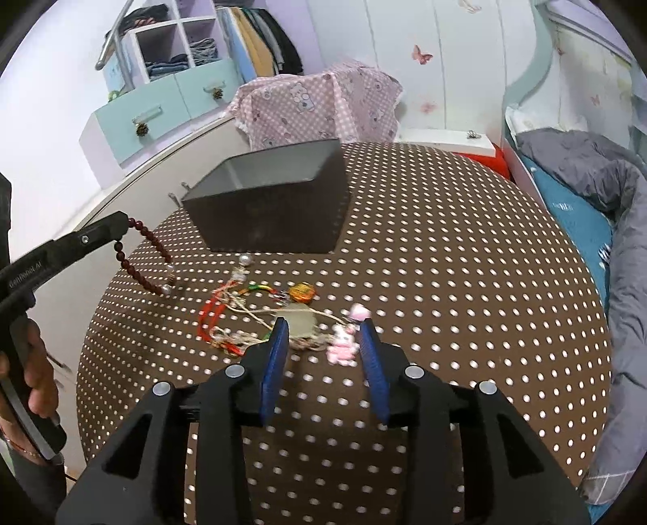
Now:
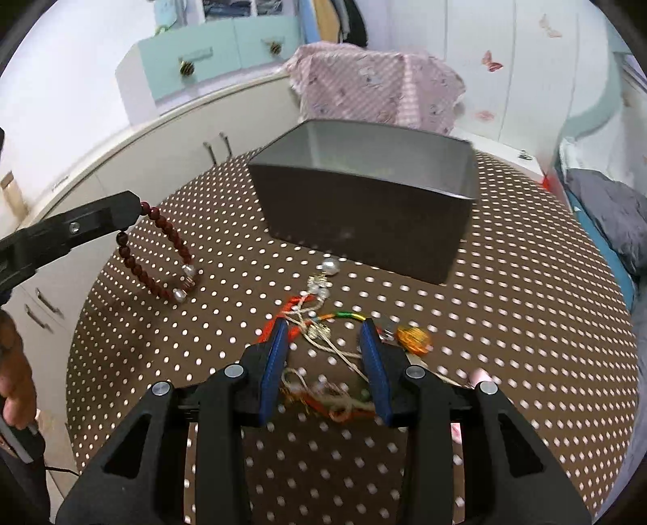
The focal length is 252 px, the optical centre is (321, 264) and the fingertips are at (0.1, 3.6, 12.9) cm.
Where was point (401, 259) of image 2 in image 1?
[297, 242]
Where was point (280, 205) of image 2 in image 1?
[213, 226]
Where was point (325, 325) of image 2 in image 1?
[242, 298]
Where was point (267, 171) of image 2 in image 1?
[197, 203]
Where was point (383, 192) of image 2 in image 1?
[274, 194]
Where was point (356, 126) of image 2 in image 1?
[272, 151]
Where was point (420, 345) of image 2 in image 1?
[303, 294]
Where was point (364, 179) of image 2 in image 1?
[260, 188]
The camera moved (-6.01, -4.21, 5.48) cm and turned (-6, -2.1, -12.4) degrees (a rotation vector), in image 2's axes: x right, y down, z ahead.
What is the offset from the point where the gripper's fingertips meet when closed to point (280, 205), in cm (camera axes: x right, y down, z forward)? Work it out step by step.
Same point in image 1: (213, 226)
Lens distortion: too large to triangulate
Depth ≈ 16.6 cm
Right of the camera ≈ -2.8 cm
Down from the camera ≈ -4.0 cm
Offset = (right, down, depth) − fingertips = (-2.8, -4.0, 16.6) − (0.1, 3.6, 12.9) = (-2.9, -7.6, 3.7) cm
Would closing now pinch that exact spot? no
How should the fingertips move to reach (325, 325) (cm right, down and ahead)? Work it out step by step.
Same point in image 1: (242, 298)
Lens distortion: too large to triangulate
Depth ≈ 14.1 cm
Right of the camera = (x − centre x) × depth ÷ focal length = (325 − 321) × 14.1 ÷ 252 = 0.2 cm
Down from the camera = (y − centre y) × depth ÷ focal length = (325 − 264) × 14.1 ÷ 252 = 3.4 cm
Offset = (right, down, depth) − fingertips = (0.2, 3.4, 14.1) − (0.1, 3.6, 12.9) = (0.1, -0.2, 1.2) cm
Would closing now pinch that exact spot? maybe
